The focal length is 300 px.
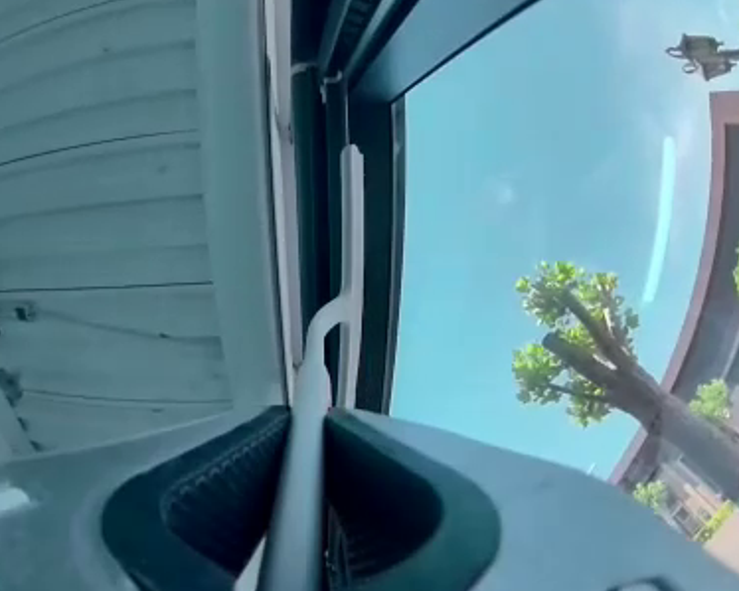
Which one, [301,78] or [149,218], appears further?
[149,218]

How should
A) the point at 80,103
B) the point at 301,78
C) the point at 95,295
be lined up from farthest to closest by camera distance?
the point at 95,295 > the point at 80,103 > the point at 301,78

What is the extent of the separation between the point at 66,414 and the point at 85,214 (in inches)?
53.17

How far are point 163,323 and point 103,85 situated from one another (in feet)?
3.818

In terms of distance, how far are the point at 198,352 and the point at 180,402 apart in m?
0.364

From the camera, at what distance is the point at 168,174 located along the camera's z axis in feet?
3.348

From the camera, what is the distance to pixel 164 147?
3.193 ft

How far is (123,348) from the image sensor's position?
1.229 meters

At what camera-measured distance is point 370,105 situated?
0.868 ft

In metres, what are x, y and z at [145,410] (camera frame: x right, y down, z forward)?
(-1.246, 0.704, 1.383)

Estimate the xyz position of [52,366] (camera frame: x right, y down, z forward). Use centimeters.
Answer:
(-179.2, 48.7, 114.0)

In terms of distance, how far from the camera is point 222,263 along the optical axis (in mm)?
1071

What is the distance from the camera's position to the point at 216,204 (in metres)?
0.987

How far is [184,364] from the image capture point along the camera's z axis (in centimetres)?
134.8

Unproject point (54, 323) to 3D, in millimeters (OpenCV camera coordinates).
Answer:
(-1652, 206, 1068)

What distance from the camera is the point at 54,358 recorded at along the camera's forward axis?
112.9 centimetres

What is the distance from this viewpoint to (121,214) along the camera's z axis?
1.014 meters

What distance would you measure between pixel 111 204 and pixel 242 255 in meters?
0.718

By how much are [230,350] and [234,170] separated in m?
0.767

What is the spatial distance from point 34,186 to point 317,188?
65.45 inches

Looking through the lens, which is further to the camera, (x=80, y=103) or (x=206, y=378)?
(x=206, y=378)

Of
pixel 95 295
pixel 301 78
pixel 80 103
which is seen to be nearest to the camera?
pixel 301 78

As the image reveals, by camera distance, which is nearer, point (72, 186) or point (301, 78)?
point (301, 78)
